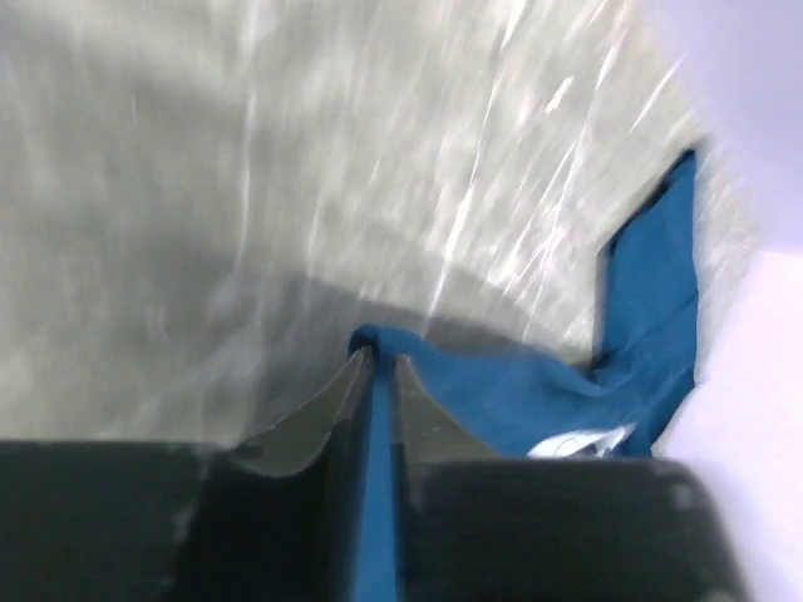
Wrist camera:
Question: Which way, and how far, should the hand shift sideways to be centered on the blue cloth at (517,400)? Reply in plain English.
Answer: 9.3 cm to the right.

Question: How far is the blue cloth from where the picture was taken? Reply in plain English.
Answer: It's 36.7 cm away.

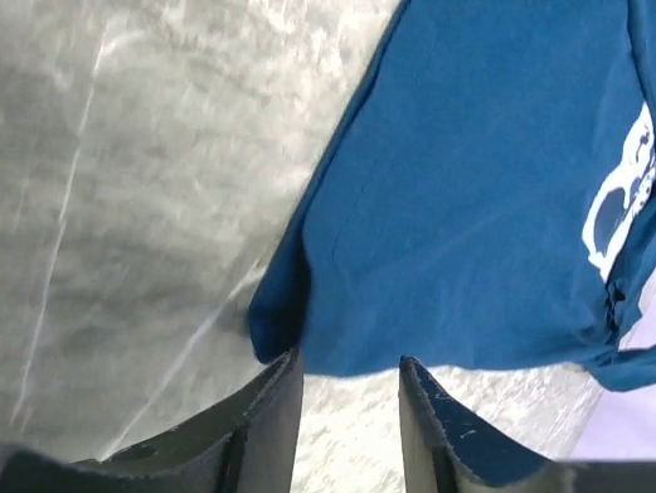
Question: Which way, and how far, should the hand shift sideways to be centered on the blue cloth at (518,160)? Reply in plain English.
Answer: 8.1 cm to the right.

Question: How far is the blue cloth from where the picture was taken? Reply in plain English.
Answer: It's 25.4 cm away.

